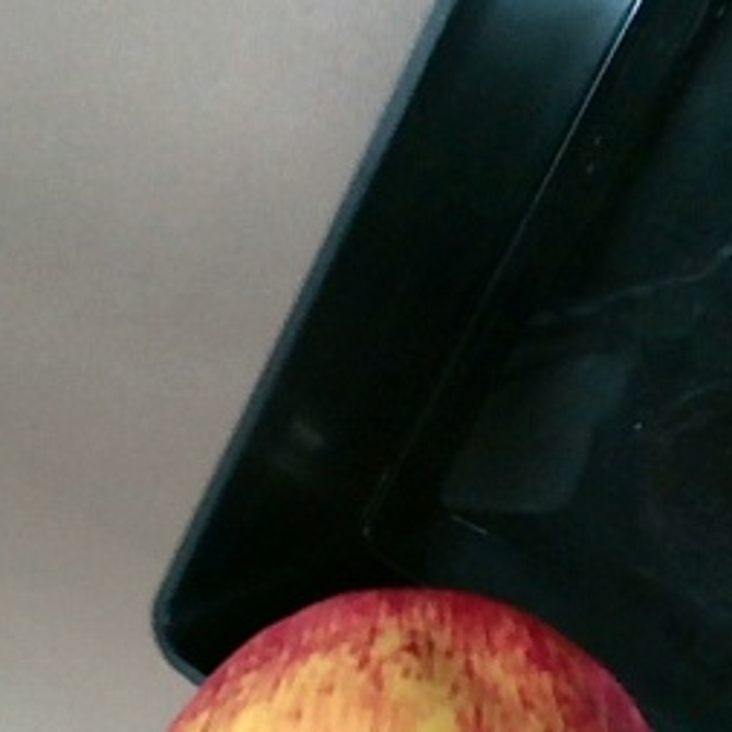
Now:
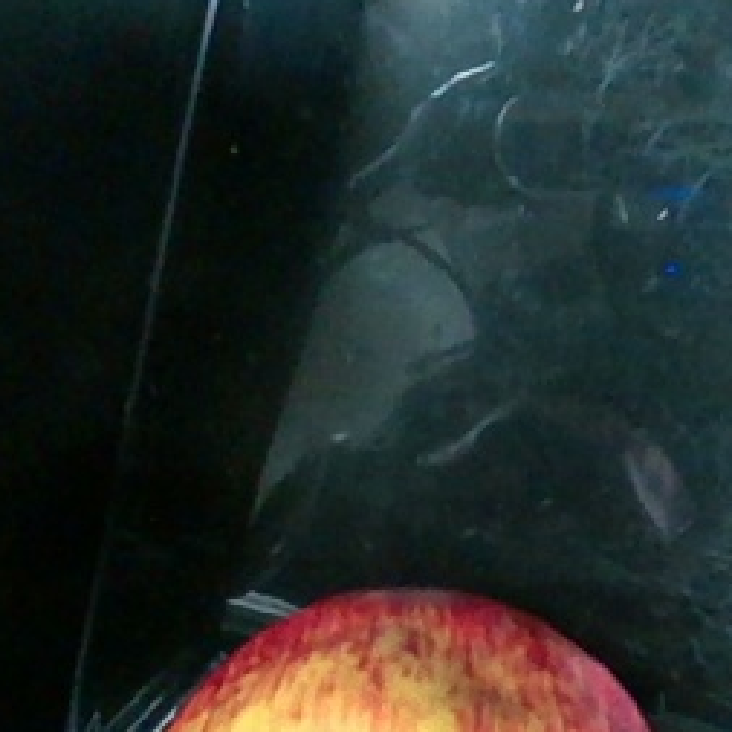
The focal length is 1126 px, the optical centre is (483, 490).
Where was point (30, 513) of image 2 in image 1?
[445, 310]
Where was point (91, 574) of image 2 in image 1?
[443, 370]
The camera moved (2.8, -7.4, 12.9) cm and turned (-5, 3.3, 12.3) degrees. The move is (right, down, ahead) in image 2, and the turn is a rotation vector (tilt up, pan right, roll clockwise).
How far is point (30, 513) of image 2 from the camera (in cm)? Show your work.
Same point in image 1: (445, 310)
Lens distortion: small
Corrected for the turn = (445, 310) rotated by (5, -3.3, -12.3) degrees = (330, 227)
Parallax in x = 330 − 30 = 300 px
Pixels from centre = 330 − 483 = -153 px
Depth = (focal length × move right − pixels from centre × move ahead) ÷ parallax = (1126 × 2.8 − (-153) × 12.9) ÷ 300 = (3152.8 − (-1973.7)) ÷ 300 = 5126.5 ÷ 300 = 17.1 cm
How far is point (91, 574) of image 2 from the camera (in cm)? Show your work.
Same point in image 1: (443, 370)
Lens distortion: small
Corrected for the turn = (443, 370) rotated by (5, -3.3, -12.3) degrees = (342, 288)
Parallax in y = 288 − 574 = -286 px
Pixels from centre = 288 − 490 = -202 px
Depth = (focal length × move down − pixels from centre × move ahead) ÷ parallax = (1126 × (-7.4) − (-202) × 12.9) ÷ (-286) = (-8332.4 − (-2605.8)) ÷ (-286) = -5726.6 ÷ (-286) = 20.0 cm
